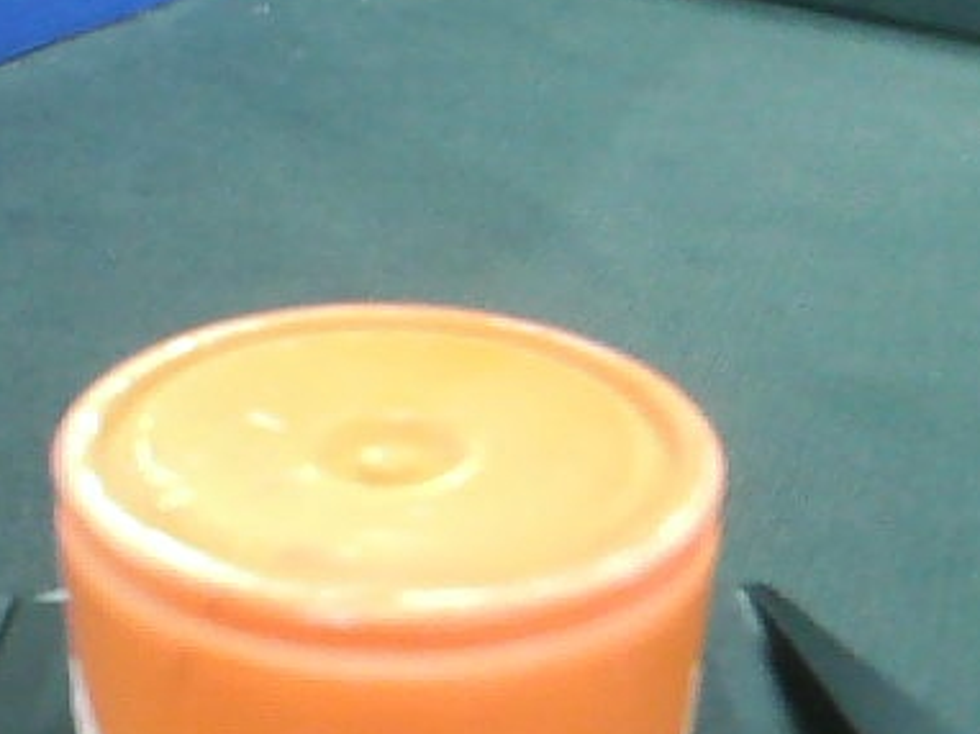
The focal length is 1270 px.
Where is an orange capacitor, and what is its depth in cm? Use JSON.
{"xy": [388, 550], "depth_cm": 7.1}
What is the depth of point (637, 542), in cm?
7.2
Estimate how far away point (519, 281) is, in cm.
43.9
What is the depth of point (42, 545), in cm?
30.0
